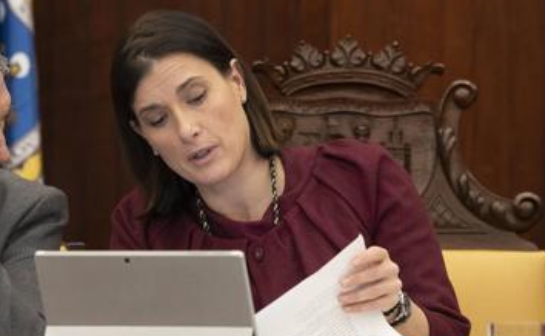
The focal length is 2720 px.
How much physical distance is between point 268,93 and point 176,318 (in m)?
3.32

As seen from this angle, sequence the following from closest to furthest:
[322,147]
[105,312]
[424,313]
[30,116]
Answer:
[105,312] < [424,313] < [322,147] < [30,116]

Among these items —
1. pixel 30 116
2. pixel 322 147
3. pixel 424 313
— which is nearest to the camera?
pixel 424 313

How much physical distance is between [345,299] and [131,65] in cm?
135

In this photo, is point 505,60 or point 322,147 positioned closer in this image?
point 322,147

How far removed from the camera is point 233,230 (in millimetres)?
5153

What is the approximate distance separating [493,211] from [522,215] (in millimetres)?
66

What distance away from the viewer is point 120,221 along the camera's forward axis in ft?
17.1

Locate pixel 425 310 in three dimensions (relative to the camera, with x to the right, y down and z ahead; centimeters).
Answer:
(26, 24, 461)

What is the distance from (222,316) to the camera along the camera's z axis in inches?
126

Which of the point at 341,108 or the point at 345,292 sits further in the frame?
the point at 341,108

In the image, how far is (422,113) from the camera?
6.13m

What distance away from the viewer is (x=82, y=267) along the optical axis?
3232mm

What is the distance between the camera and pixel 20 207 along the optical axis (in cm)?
479

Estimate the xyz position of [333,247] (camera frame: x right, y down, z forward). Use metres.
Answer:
(0.11, 0.15, 5.06)

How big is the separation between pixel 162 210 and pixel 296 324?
1517 millimetres

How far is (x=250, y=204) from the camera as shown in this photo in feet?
17.1

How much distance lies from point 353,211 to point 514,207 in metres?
1.02

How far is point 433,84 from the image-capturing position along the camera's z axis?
7971mm

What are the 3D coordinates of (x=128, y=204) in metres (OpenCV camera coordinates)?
(-0.28, 0.07, 5.28)

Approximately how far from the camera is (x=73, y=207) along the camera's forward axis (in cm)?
813

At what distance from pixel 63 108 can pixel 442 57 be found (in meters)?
1.14

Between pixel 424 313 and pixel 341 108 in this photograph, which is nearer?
pixel 424 313
